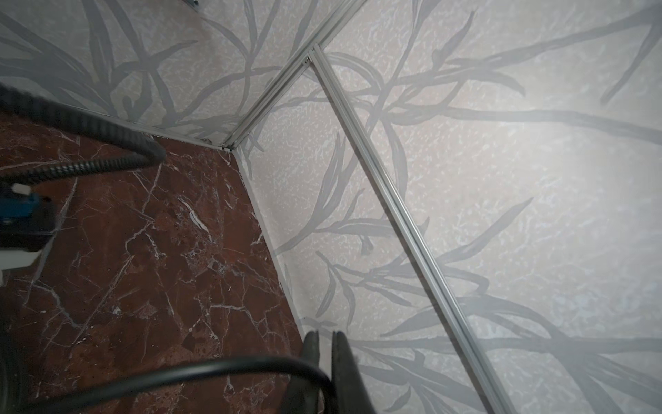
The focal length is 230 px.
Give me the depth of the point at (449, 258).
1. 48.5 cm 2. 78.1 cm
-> 1.
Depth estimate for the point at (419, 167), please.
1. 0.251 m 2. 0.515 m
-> 2.
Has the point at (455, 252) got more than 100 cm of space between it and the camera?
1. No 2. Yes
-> 1.
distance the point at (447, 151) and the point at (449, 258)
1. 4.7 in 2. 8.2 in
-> 2.
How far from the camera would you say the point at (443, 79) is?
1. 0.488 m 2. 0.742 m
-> 1.
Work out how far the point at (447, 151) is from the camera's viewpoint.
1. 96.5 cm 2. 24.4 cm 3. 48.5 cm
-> 3.
